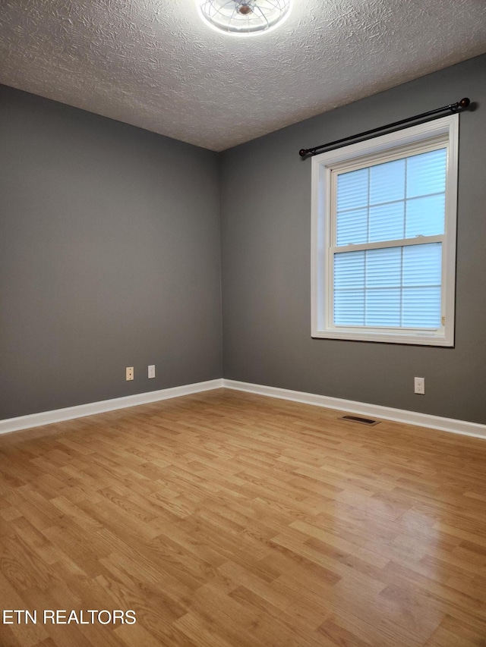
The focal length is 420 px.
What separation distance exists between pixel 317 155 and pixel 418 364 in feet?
6.36

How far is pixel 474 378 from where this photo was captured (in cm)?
286

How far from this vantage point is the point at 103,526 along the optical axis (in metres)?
1.76

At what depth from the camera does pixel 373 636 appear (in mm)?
1162

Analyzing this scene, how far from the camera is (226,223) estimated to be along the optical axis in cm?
450

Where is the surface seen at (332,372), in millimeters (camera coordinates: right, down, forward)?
(774, 418, 3652)

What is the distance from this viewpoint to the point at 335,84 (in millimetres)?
3062

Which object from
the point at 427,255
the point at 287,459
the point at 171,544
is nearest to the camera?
the point at 171,544

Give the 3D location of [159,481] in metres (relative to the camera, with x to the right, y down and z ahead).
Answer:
(-0.44, 0.82, 2.21)

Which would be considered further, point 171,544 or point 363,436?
point 363,436

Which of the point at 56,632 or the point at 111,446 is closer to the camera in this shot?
the point at 56,632

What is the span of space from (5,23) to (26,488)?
249 centimetres

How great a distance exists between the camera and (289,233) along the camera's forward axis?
3.92 m

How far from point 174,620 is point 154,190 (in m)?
3.50

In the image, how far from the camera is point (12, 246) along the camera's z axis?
3.07 meters

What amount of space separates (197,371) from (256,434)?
155 centimetres

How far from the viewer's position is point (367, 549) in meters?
1.58

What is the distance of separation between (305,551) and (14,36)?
3.05 meters

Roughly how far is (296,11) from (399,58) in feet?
2.83

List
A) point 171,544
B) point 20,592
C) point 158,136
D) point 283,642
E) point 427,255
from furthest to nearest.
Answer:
1. point 158,136
2. point 427,255
3. point 171,544
4. point 20,592
5. point 283,642

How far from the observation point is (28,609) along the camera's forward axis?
1289mm

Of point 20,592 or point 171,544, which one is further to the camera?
point 171,544

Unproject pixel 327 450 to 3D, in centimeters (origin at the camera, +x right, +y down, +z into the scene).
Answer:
(53, 79, 265)
